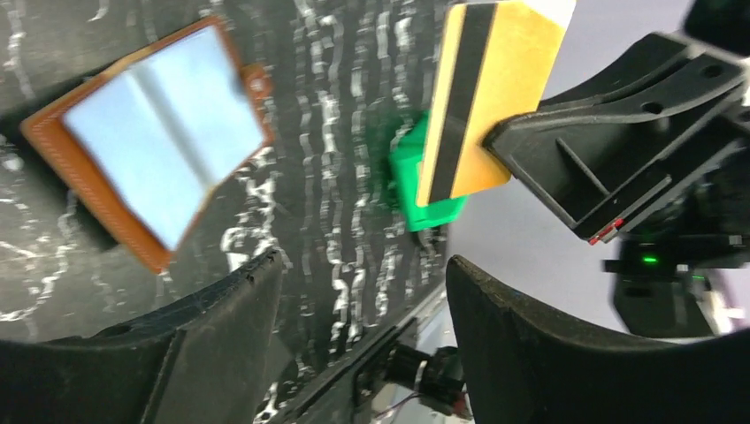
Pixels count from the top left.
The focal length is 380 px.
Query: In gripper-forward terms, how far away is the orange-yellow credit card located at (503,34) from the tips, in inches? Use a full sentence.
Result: Only counting the approach direction, the orange-yellow credit card located at (503,34) is forward of the fingertip plane by 2.1 in.
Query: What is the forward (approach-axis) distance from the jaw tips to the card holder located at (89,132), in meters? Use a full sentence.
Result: For the fingertips to be even with the card holder located at (89,132), the arm must advance 0.070 m.
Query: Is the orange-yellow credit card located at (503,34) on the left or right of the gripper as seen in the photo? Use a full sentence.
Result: In this image, the orange-yellow credit card located at (503,34) sits on the gripper's right.
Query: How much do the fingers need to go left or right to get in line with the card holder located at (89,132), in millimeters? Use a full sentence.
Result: The left-right offset of the card holder located at (89,132) with respect to the end effector is 137 mm left.
